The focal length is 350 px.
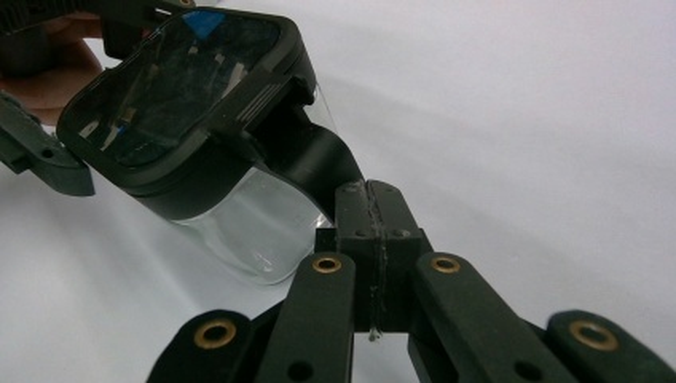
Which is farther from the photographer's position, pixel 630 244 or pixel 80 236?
pixel 80 236

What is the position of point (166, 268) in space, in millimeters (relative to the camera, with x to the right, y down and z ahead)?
(-90, 41, 181)

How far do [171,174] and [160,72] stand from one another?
0.050 metres

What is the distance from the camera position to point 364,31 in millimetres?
251

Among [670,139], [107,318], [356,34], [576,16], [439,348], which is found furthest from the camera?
[356,34]

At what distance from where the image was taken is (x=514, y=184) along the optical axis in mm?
154

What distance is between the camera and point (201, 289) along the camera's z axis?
169 millimetres

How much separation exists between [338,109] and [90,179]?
0.135 metres

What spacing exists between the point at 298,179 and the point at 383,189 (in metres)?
0.023

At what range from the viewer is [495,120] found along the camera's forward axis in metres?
0.176

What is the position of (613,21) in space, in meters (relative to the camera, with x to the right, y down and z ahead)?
(0.153, -0.094, 0.191)

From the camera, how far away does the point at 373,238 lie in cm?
7.4

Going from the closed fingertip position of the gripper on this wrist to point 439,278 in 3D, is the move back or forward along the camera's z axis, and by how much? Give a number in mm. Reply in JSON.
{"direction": "back", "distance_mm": 46}

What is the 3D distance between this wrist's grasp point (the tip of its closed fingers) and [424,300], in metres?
0.050

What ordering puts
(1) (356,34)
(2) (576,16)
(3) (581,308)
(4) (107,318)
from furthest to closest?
(1) (356,34) > (2) (576,16) > (4) (107,318) > (3) (581,308)

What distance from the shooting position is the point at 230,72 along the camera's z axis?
10.5 centimetres

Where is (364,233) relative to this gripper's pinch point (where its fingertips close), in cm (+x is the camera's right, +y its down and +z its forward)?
(-0.3, 0.3, -3.7)

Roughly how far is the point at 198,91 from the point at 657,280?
16.6 cm

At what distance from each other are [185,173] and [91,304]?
0.468 ft

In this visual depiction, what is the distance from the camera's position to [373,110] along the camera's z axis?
20.3 cm

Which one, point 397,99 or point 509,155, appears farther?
point 397,99

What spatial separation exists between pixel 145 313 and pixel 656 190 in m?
0.231

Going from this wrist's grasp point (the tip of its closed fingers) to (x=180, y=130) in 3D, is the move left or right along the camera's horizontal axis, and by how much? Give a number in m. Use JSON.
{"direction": "left", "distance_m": 0.053}

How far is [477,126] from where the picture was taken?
0.177m

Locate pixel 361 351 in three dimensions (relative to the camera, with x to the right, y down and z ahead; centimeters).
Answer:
(0.9, 6.1, 13.1)

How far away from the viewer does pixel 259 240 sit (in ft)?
0.576

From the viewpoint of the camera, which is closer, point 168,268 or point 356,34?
point 168,268
